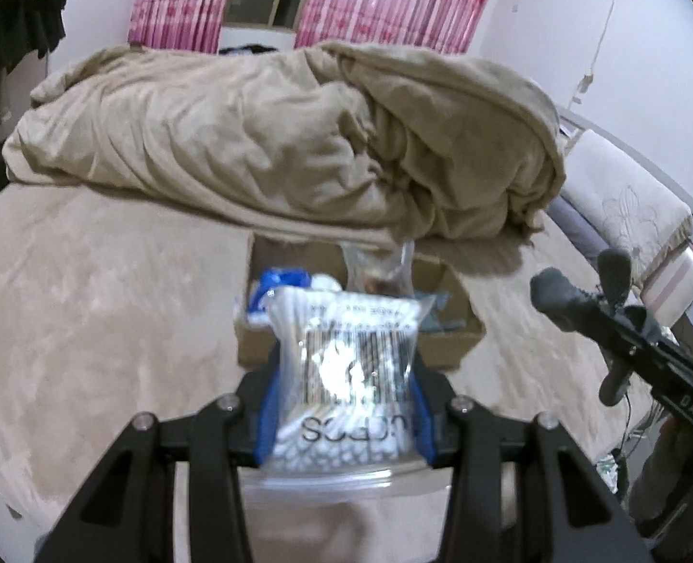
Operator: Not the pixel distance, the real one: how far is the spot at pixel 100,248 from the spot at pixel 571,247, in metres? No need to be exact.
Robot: Going straight from the spot at pixel 100,248 to the spot at pixel 571,247 covers 1.30 metres.
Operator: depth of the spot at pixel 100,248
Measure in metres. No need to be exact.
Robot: Measured from the camera, the spot at pixel 100,248 is 0.29 metres away.
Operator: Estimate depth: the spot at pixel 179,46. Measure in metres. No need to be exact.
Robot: The spot at pixel 179,46 appears at a camera distance of 1.58 metres.
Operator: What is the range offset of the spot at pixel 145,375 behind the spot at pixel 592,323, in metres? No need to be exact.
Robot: Depth-wise, the spot at pixel 145,375 exceeds the spot at pixel 592,323 by 0.08 metres.
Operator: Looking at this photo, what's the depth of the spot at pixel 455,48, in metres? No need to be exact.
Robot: The distance from the camera to the spot at pixel 455,48 is 2.00 metres.
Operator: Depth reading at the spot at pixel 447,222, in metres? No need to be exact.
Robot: The depth at the spot at pixel 447,222 is 0.52 metres.
